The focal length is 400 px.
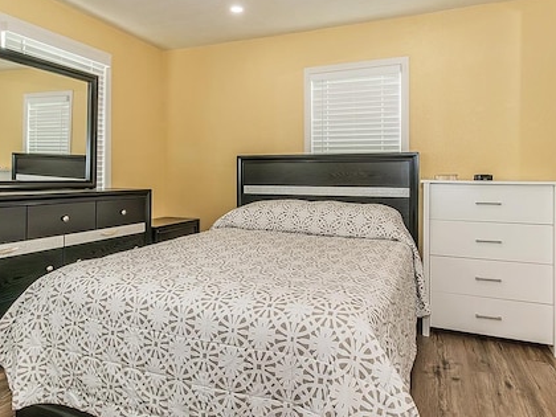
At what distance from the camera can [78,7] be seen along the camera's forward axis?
3.05 metres

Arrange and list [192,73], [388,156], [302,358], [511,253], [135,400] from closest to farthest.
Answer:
[302,358]
[135,400]
[511,253]
[388,156]
[192,73]

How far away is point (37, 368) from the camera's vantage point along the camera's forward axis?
171cm

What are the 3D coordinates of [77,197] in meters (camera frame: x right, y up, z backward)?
(-1.35, 0.08, -2.68)

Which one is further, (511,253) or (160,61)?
(160,61)

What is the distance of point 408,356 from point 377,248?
27.9 inches

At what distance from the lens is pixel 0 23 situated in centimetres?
257

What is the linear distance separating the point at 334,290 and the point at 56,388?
1.23 meters

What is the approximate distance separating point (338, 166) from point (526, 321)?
171cm

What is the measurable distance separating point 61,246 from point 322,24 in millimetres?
2691

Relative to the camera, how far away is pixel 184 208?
4.21 m

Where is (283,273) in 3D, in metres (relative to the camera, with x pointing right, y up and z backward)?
(0.03, -0.28, -1.80)

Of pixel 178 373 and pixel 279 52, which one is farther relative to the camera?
pixel 279 52

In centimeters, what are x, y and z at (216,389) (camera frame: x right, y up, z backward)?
(-21, -62, -141)

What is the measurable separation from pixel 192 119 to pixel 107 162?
3.21 ft

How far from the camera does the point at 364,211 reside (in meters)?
2.90

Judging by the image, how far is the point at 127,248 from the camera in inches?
123

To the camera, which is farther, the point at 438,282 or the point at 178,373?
the point at 438,282

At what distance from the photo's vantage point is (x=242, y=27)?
11.4 feet

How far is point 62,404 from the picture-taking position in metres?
1.70

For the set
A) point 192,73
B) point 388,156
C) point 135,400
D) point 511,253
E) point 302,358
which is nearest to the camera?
point 302,358

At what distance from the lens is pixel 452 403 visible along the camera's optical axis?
2.03 m

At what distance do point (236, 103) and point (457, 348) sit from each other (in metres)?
2.79
